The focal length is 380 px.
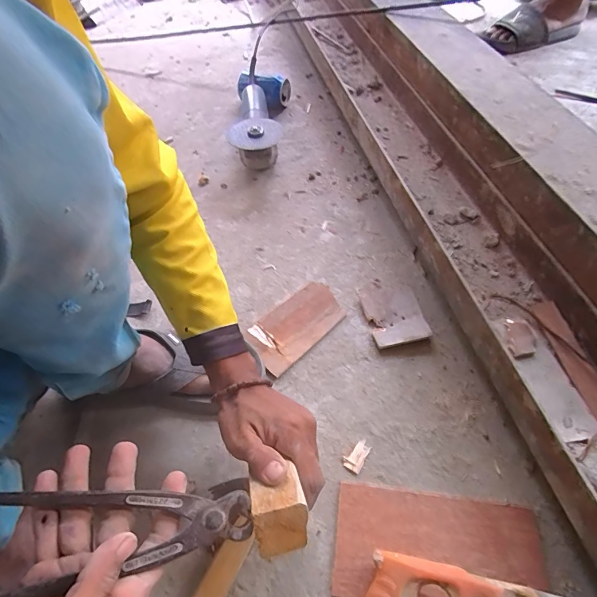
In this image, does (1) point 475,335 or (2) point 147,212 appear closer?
(2) point 147,212

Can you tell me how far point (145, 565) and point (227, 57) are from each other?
121.3 centimetres

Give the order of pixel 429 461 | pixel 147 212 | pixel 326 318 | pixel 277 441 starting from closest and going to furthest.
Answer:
1. pixel 277 441
2. pixel 147 212
3. pixel 429 461
4. pixel 326 318

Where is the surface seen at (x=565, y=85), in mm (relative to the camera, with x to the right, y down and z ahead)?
(575, -455, 870)

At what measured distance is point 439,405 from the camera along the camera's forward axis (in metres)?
0.456

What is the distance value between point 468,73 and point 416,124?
0.110 m

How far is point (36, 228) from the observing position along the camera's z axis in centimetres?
16.4

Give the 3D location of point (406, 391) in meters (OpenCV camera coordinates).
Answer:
(0.136, 0.118, 0.475)

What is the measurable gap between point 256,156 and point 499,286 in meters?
0.447

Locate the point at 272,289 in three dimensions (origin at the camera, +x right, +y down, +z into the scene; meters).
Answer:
(-0.039, -0.011, 0.586)

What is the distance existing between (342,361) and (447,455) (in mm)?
166

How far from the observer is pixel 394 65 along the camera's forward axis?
2.602 ft

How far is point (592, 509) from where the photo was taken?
1.043ft

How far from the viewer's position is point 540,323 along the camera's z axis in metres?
0.465

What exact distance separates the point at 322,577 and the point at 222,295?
0.292 meters

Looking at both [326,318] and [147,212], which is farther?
[326,318]

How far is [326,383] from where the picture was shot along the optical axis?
19.19 inches

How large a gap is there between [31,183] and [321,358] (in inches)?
15.81

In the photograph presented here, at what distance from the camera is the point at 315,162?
30.57 inches

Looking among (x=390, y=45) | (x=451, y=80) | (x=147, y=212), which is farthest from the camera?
(x=390, y=45)

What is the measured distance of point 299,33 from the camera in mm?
1065

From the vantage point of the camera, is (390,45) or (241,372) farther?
(390,45)

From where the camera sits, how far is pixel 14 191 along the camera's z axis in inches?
5.85
